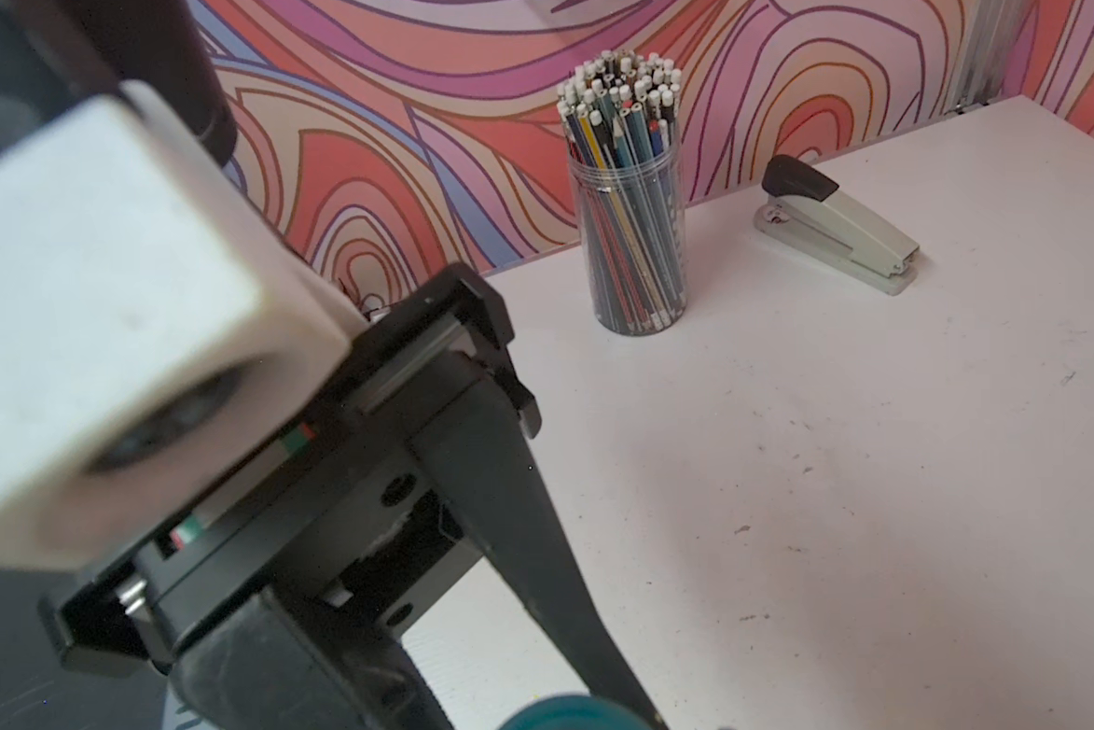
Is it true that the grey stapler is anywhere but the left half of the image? yes
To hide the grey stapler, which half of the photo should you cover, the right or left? right
